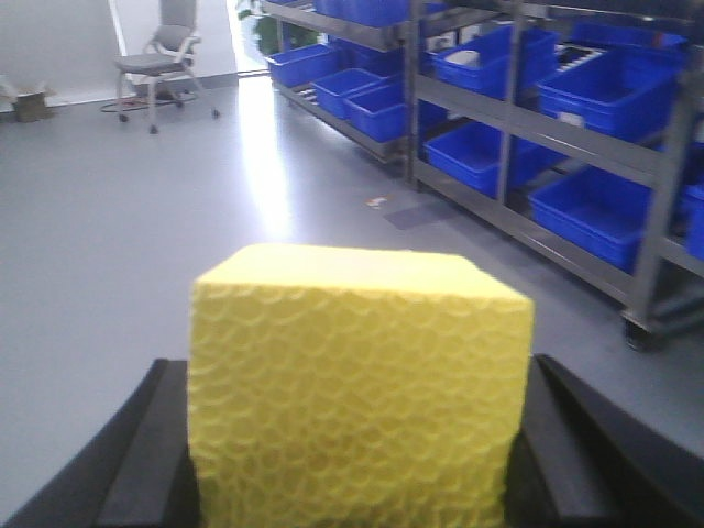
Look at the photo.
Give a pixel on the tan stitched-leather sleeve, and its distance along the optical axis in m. The camera can't see the tan stitched-leather sleeve from here.
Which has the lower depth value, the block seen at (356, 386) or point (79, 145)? The block seen at (356, 386).
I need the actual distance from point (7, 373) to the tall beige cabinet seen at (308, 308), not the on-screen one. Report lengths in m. No tall beige cabinet in view, so I can't say.
